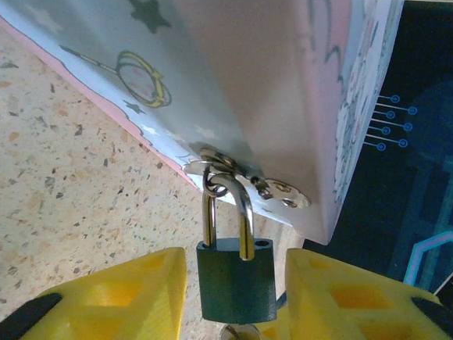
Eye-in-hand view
distance from fingertips to the padlock at pixel (235, 266) (meters) ... 0.001
